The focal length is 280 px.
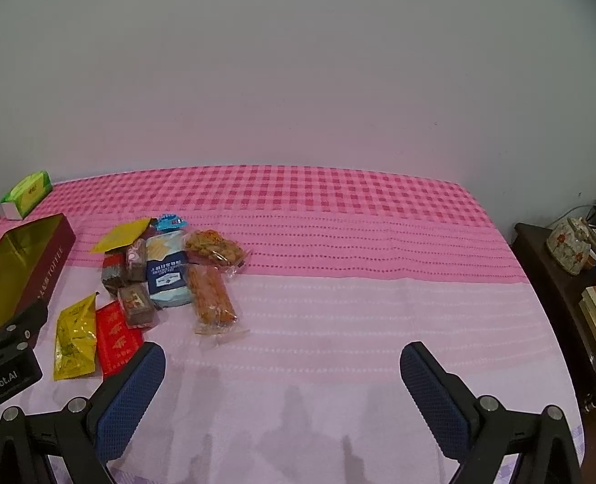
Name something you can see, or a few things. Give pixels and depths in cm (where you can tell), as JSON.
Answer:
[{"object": "green tissue box", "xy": [28, 193]}, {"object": "red packet", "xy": [119, 341], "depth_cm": 22.9}, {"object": "dark side cabinet", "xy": [565, 300]}, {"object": "yellow packet", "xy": [75, 341], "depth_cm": 20.9}, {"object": "blue-and-white pack", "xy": [166, 273], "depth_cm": 30.1}, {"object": "open dark-red tin", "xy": [53, 268], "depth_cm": 29.1}]

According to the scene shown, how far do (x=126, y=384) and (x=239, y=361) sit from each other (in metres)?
0.188

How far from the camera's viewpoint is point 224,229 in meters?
0.392

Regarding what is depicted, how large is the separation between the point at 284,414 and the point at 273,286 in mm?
146

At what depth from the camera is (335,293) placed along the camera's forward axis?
0.313 metres

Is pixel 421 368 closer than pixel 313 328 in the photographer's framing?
Yes

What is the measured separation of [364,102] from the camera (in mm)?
471

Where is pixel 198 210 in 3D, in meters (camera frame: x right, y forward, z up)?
(-0.159, 0.430, 0.053)

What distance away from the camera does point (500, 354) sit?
24.5cm

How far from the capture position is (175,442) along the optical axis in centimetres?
17.4

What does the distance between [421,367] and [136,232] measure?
1.162ft

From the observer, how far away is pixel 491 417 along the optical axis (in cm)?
5.3

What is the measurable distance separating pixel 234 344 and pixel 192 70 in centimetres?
47.7

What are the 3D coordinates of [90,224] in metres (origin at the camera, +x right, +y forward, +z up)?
(-0.367, 0.399, 0.039)

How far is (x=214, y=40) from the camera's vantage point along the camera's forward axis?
391 mm

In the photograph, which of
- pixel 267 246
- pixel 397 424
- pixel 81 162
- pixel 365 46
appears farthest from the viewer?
pixel 81 162

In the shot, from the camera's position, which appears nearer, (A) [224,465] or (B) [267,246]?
(A) [224,465]

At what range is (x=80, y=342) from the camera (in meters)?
0.211
